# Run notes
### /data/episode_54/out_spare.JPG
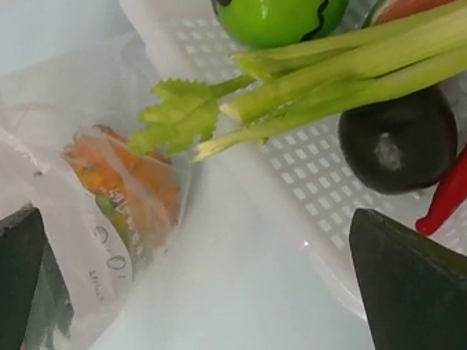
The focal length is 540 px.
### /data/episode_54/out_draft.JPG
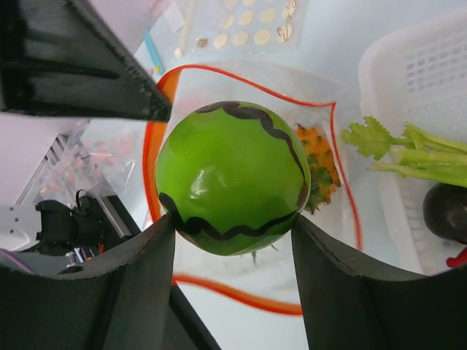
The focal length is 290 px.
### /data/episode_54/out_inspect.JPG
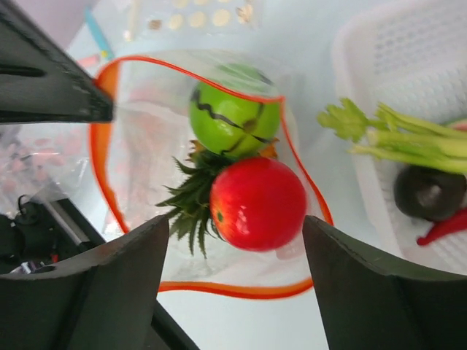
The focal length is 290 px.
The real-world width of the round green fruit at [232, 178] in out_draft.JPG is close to 7.4 centimeters.
